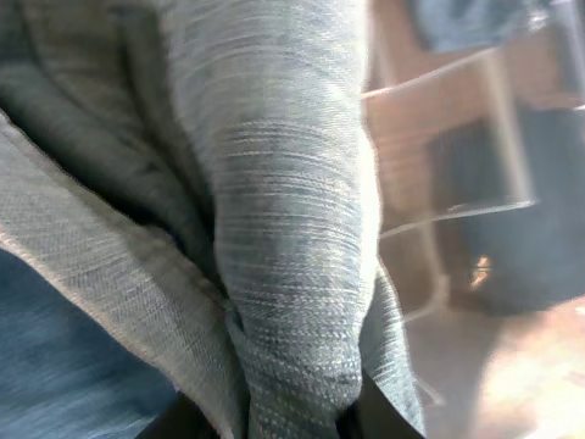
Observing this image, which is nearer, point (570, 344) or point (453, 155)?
point (453, 155)

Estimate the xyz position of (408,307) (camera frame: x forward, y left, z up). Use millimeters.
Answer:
(313, -92, -70)

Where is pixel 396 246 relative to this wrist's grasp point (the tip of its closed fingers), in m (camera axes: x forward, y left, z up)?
(0.216, -0.084, 0.013)

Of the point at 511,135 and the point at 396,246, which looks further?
the point at 511,135

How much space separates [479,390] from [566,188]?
0.197 meters

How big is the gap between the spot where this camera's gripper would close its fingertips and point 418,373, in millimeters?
257

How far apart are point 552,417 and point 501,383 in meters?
0.067

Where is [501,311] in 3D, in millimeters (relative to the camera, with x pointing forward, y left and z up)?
(336, -177, -78)

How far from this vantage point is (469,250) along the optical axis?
329 mm

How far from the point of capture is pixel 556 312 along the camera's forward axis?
35.3cm

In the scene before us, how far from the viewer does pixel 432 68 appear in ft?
1.058

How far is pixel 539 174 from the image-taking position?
0.352m

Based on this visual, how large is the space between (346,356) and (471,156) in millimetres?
310

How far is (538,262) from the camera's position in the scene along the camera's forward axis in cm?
34.7

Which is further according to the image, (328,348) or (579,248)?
(579,248)

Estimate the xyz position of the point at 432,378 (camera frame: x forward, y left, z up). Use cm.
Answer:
(31.7, -11.2, -12.8)

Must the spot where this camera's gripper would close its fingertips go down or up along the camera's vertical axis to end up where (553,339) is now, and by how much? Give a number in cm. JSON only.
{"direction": "down", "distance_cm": 7.3}

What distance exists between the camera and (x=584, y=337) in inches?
14.29

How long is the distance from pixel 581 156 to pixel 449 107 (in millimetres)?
149

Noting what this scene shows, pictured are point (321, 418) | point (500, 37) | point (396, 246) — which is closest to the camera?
point (321, 418)

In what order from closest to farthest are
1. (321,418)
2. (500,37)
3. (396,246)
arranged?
(321,418)
(396,246)
(500,37)

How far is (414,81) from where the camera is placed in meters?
0.317

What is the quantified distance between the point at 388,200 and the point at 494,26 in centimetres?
17.0

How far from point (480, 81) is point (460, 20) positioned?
53 millimetres

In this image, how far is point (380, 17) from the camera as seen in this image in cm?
30.9

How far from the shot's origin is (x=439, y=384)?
0.319 m

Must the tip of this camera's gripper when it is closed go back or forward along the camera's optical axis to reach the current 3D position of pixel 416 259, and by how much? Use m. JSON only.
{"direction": "forward", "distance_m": 0.220}
